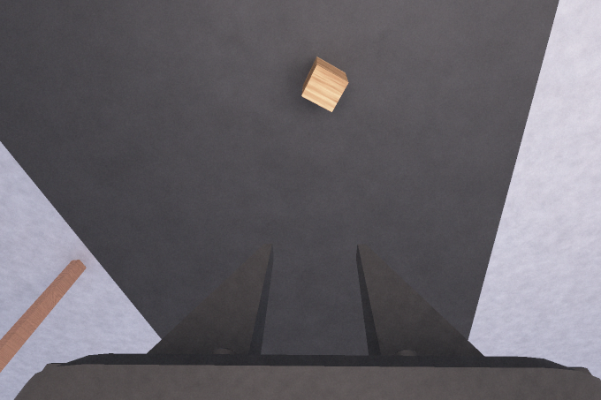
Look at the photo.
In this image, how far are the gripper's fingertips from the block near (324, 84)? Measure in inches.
Around 10.7 in to the block near (324, 84).

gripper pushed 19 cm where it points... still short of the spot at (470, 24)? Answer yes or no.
Yes

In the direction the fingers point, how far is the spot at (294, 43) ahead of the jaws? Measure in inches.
12.6 in in the pointing direction.

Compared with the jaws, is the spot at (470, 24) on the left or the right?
right

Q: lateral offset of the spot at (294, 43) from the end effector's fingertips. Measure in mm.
Estimate: 25 mm left.

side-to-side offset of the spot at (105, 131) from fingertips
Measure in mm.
About 295 mm left, I think.

